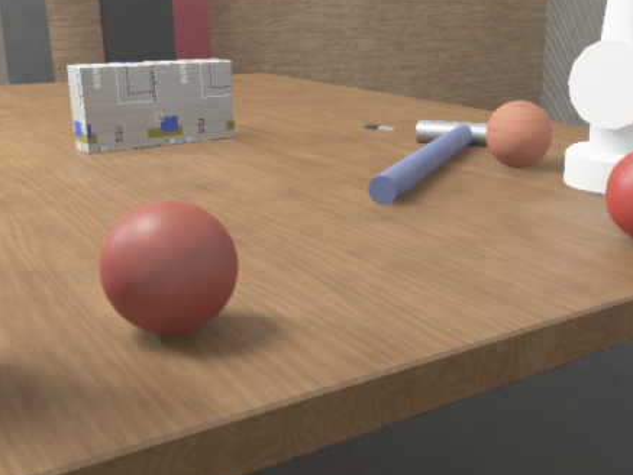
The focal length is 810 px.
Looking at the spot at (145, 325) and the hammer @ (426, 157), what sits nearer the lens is the spot at (145, 325).
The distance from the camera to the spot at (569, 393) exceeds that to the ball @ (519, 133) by 38.0 inches.
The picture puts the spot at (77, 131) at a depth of 36.2 inches.
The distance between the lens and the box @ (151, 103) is 36.7 inches.
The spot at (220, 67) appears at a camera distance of 38.2 inches.
